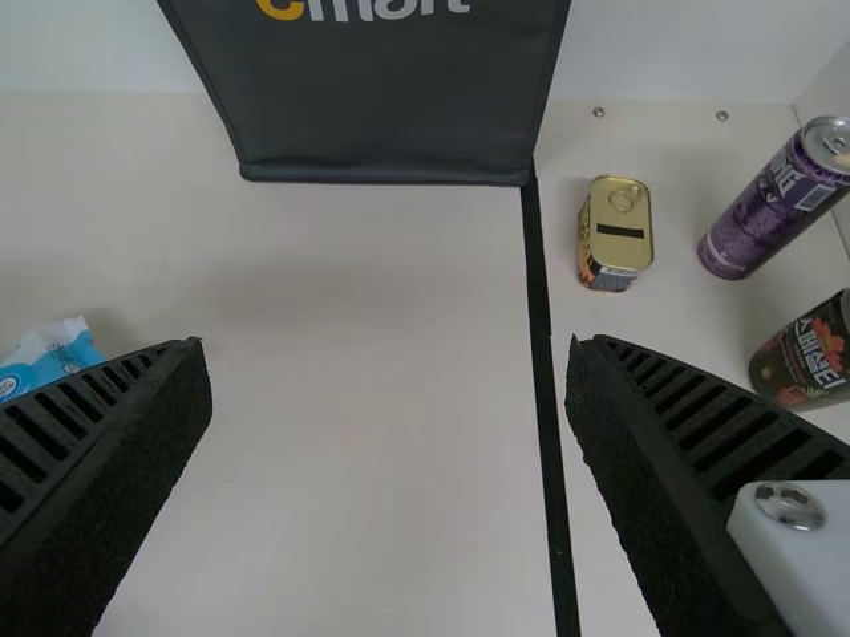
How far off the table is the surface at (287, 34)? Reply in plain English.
Measured up from the table, the surface at (287, 34) is at 0.163 metres.
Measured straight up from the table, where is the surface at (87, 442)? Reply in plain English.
Relative to the table, the height of the surface at (87, 442) is 0.351 metres.
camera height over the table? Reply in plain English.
The camera is 0.431 metres above the table.
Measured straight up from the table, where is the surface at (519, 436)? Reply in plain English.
Relative to the table, the height of the surface at (519, 436) is 0.000 metres.
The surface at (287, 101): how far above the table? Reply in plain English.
The surface at (287, 101) is 0.099 metres above the table.
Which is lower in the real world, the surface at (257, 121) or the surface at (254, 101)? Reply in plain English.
Of the surface at (257, 121) and the surface at (254, 101), the surface at (257, 121) is lower.
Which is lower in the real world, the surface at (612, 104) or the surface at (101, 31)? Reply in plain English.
The one that's lower is the surface at (612, 104).
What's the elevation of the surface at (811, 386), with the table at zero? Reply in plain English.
Measured up from the table, the surface at (811, 386) is at 0.065 metres.
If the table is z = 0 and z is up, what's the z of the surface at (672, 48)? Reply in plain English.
Measured up from the table, the surface at (672, 48) is at 0.065 metres.
